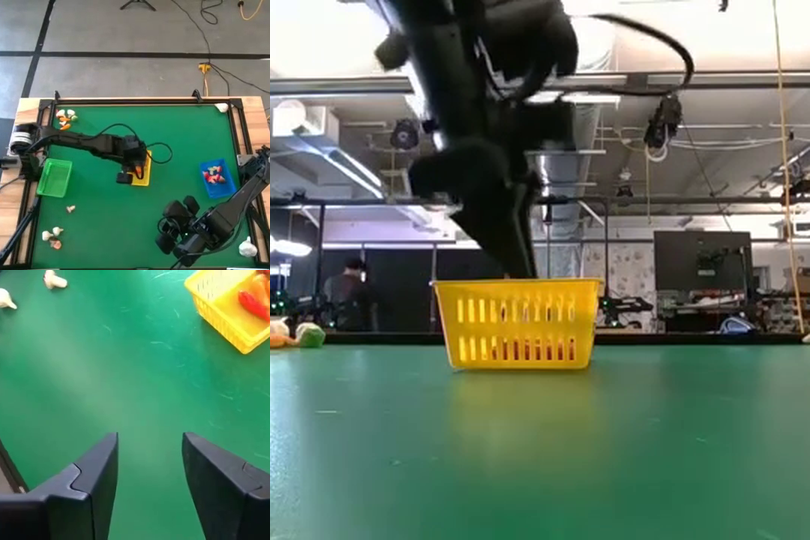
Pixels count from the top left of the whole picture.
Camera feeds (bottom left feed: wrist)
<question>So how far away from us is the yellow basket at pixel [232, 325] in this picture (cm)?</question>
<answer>26.0 cm</answer>
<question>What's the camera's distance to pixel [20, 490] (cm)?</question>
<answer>31.7 cm</answer>
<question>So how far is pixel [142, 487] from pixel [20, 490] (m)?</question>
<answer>0.163 m</answer>
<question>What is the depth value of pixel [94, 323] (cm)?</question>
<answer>37.6 cm</answer>
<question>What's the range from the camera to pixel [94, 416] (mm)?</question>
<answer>326 mm</answer>
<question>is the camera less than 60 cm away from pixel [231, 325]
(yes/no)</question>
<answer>Yes</answer>
